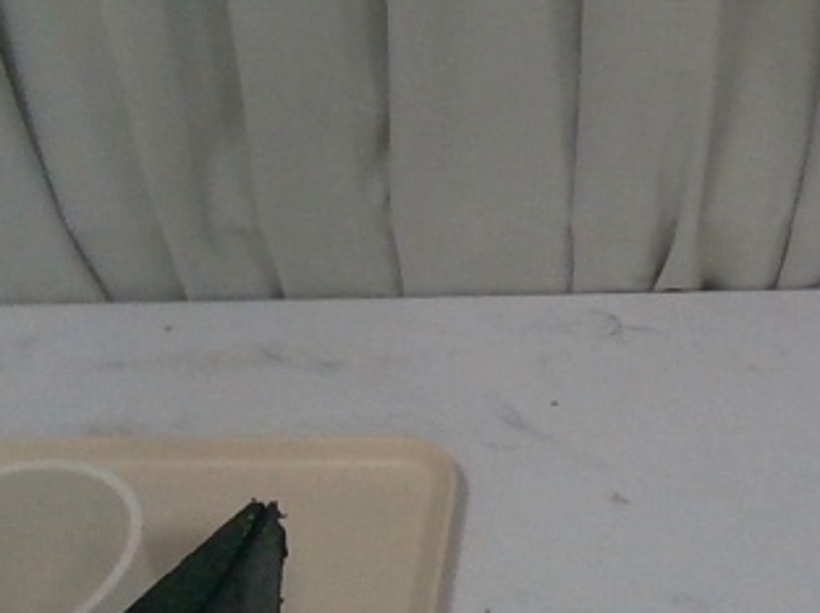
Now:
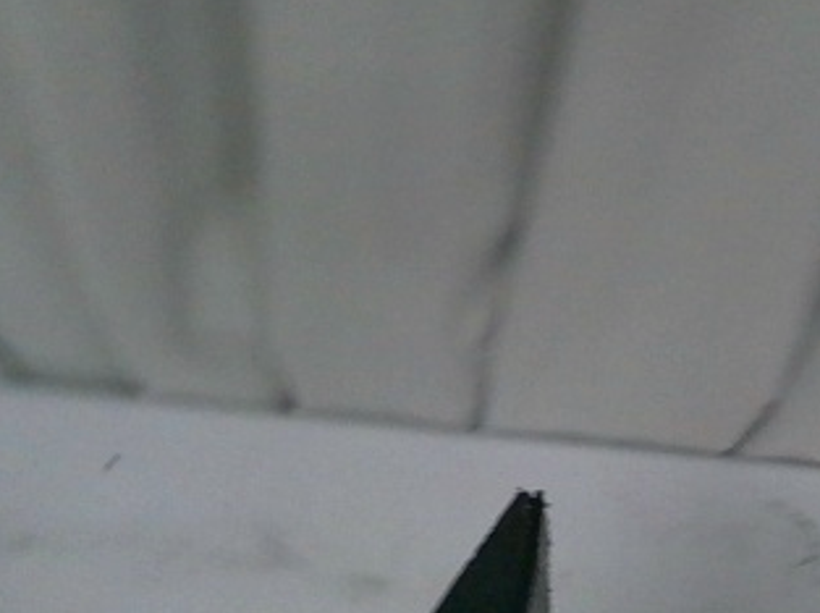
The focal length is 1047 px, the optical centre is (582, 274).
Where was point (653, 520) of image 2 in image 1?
[510, 323]
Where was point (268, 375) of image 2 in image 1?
[262, 266]
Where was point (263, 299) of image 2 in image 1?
[251, 189]
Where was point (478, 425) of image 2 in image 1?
[401, 292]
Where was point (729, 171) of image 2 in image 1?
[485, 57]
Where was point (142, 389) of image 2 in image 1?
[185, 296]
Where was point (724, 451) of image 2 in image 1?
[564, 289]
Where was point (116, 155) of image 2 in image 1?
[164, 96]
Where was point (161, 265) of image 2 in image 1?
[192, 174]
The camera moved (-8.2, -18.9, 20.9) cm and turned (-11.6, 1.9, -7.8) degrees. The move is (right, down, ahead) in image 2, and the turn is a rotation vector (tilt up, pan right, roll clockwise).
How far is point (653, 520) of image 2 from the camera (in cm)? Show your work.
In image 1: (510, 323)
Lens distortion: small
With the camera's turn undone = (510, 323) rotated by (11.6, -1.9, 7.8) degrees = (482, 97)
Disparity in y = 97 - 520 = -423 px
Pixels from centre = 97 - 274 = -177 px
Depth = (focal length * move down - pixels from centre * move ahead) / disparity = (1047 * (-18.9) - (-177) * 20.9) / (-423) = (-19788.3 - (-3699.3)) / (-423) = -16089 / (-423) = 38.0 cm
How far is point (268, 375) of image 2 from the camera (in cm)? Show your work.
In image 1: (262, 266)
Lens distortion: small
With the camera's turn undone = (262, 266) rotated by (11.6, -1.9, 7.8) degrees = (233, 2)
Disparity in y = 2 - 375 = -373 px
Pixels from centre = 2 - 274 = -272 px
Depth = (focal length * move down - pixels from centre * move ahead) / disparity = (1047 * (-18.9) - (-272) * 20.9) / (-373) = (-19788.3 - (-5684.8)) / (-373) = -14103.5 / (-373) = 37.8 cm
